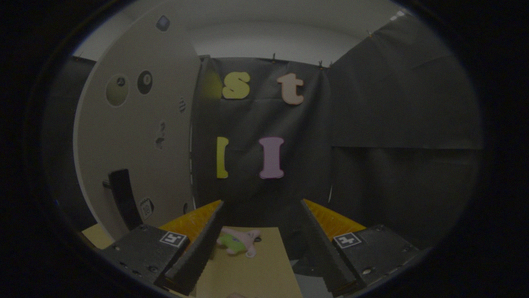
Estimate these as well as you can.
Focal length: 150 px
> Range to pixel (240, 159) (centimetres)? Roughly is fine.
93
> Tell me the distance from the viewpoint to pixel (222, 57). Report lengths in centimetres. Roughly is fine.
91
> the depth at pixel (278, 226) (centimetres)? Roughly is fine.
94
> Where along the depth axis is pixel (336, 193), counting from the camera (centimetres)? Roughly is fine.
84
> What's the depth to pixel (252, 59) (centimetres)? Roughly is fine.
92
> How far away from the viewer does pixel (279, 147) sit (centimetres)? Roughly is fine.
93
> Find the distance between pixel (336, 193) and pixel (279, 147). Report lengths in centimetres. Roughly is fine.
52
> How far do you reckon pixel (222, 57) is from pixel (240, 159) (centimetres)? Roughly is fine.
90
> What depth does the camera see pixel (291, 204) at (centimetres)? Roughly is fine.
94
